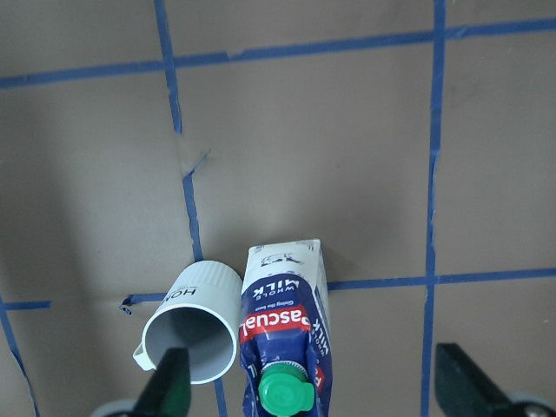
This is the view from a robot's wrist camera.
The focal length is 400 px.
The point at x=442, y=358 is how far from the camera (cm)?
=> 13.9 cm
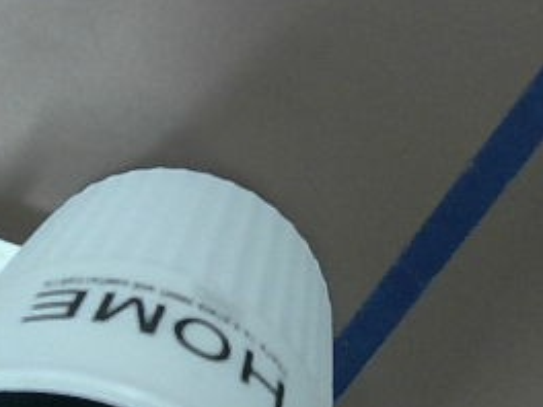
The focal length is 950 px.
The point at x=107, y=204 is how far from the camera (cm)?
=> 20.0 cm
